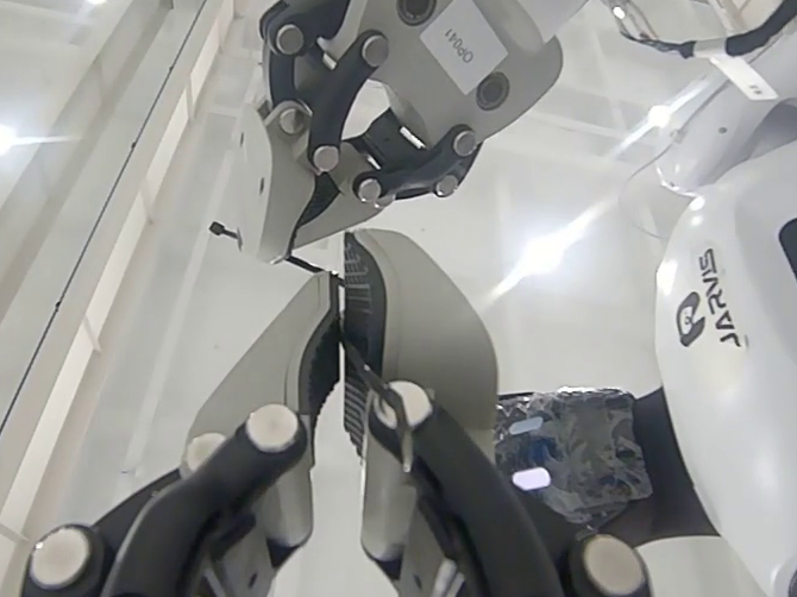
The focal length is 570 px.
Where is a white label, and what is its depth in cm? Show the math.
Position in the image: (463, 41)
Opposite edges: (440, 63), (488, 23)
Size in the image = √((488 − 440)² + (63 − 23)²) = 62 px
Physical size ≈ 1.8 cm
Depth = focal length × physical size ÷ size in the image = 570 × 1.8 ÷ 62 = 16.5 cm
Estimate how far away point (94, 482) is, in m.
3.40
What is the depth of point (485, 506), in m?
0.08
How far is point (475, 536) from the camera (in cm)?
7.2
